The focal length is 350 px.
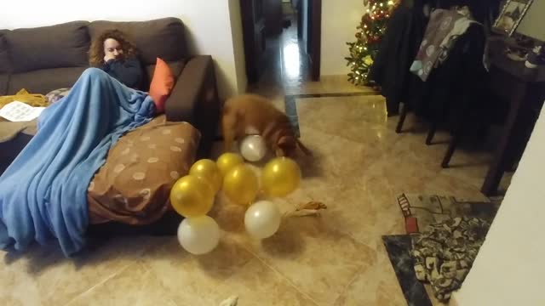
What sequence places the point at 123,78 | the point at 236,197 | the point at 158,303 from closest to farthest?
1. the point at 158,303
2. the point at 236,197
3. the point at 123,78

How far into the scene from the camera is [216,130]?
262cm

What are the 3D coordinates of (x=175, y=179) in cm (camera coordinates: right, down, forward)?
(-46, 13, 164)

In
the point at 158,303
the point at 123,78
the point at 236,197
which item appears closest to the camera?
the point at 158,303

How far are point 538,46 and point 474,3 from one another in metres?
0.78

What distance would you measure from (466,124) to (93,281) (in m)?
2.20

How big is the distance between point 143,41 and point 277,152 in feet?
3.90

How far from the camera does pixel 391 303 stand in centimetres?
145

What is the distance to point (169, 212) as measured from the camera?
1.70 metres

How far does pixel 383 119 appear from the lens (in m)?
2.78

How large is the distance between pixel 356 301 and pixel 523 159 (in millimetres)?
852

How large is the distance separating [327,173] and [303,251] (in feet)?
2.09

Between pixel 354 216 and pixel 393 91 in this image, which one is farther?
pixel 393 91

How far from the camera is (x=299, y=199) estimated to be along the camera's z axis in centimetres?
201

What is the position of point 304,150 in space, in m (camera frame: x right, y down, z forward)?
(0.21, -0.01, 2.32)

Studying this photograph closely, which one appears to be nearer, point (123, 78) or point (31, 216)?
point (31, 216)

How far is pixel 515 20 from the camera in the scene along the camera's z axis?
2154 mm

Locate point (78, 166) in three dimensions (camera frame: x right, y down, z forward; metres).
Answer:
(-0.94, 0.06, 1.69)

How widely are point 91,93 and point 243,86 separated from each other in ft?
4.71

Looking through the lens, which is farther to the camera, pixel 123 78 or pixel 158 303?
pixel 123 78

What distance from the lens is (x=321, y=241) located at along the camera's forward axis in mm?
1739

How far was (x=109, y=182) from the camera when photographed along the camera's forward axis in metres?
1.59

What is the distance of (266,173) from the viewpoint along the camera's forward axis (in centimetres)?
179
